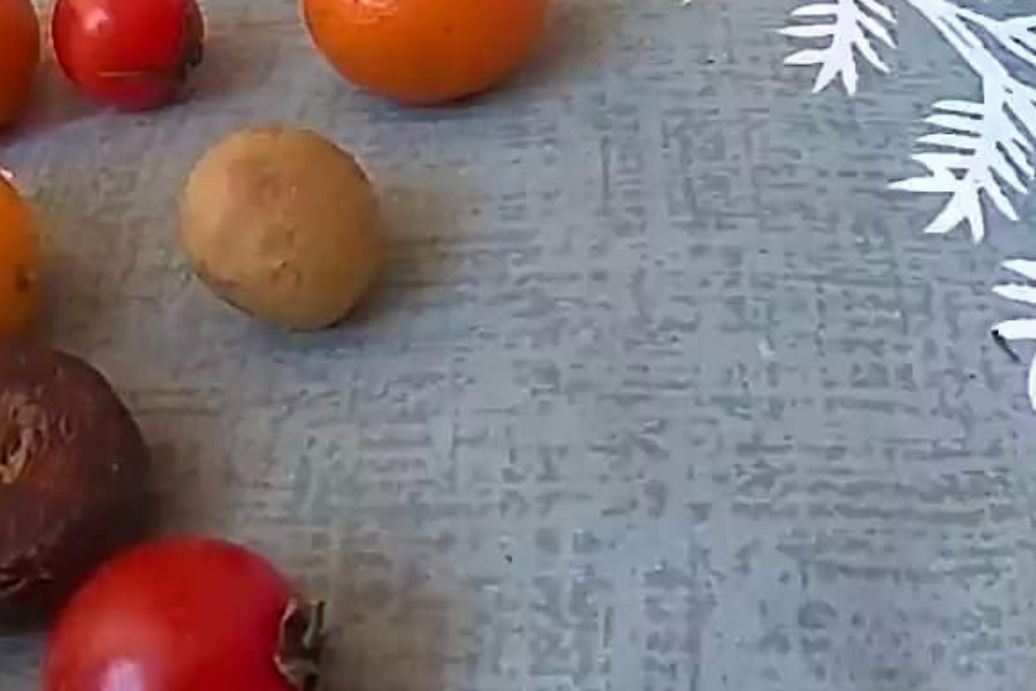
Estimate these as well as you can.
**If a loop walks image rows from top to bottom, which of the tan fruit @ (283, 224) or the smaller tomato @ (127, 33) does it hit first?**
The smaller tomato

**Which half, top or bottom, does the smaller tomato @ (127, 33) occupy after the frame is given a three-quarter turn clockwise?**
Bottom

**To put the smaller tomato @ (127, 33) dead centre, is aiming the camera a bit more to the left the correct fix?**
Yes

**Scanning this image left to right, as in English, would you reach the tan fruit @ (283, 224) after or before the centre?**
Before

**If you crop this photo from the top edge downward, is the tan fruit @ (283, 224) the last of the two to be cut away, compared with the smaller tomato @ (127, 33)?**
Yes

